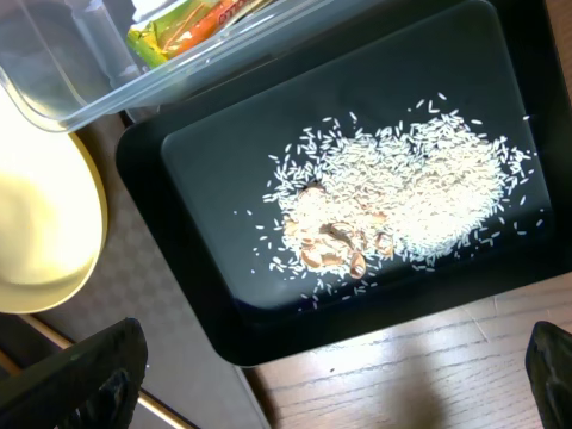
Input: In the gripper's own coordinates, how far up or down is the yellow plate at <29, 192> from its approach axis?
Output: down by 1.6 inches
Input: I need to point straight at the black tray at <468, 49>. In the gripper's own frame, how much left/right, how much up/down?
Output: right by 3.4 inches; up by 2.5 inches
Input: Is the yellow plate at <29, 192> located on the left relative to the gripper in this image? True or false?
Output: true
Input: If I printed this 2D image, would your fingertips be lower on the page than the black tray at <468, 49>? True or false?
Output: true
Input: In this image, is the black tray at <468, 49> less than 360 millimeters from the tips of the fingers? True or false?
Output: true
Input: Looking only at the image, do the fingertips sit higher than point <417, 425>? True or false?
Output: true
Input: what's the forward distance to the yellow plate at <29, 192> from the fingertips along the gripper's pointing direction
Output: 8.2 inches
